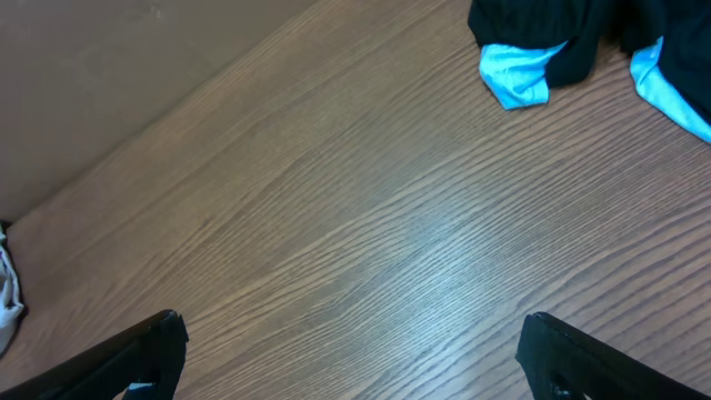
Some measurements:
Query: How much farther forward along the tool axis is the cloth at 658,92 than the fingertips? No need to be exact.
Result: Approx. 0.29 meters
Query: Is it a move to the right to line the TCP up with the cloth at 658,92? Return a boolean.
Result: True
